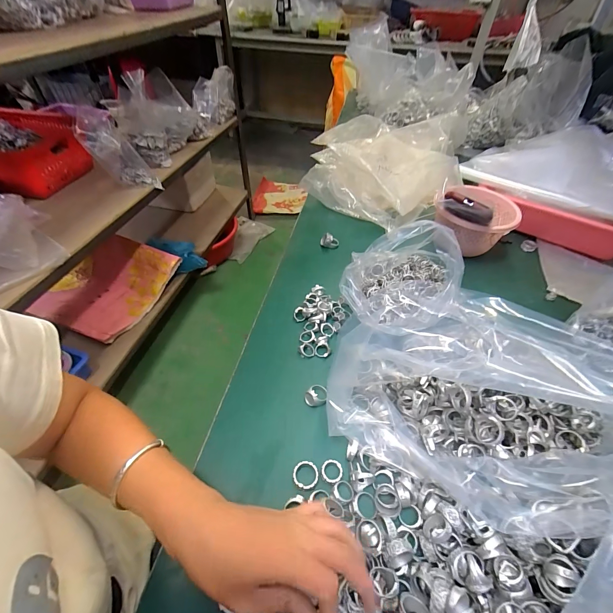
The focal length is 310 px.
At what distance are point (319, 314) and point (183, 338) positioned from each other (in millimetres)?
1009

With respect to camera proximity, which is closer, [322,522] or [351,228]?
[322,522]

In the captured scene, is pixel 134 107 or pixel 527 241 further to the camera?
pixel 134 107

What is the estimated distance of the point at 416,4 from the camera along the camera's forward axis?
154.8cm

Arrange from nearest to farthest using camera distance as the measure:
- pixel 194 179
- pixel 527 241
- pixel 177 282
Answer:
pixel 527 241
pixel 177 282
pixel 194 179

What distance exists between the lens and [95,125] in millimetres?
883

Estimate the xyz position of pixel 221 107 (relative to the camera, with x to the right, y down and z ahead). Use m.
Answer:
(-0.363, -0.850, 1.316)

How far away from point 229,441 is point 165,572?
121mm

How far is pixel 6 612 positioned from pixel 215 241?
1.45 m

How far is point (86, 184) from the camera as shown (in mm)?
949

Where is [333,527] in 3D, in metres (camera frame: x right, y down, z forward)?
(0.020, 0.168, 0.235)

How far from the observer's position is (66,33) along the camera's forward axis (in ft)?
2.63

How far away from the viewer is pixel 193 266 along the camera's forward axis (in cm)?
123.7

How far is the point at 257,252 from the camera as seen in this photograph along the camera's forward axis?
1.67 metres

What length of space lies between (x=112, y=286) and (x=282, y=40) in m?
1.79

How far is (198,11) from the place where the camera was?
95.8cm

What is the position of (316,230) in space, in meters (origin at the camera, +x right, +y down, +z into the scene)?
(0.021, -0.161, 0.652)

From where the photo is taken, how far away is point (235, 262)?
63.89 inches

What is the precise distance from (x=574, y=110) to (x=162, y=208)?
162.4cm

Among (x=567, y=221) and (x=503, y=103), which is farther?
(x=503, y=103)

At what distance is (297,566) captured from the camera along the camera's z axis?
7.92 inches

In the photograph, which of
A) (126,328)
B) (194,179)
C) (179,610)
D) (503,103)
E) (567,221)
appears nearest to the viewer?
(179,610)

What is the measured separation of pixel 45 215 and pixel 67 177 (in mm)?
157
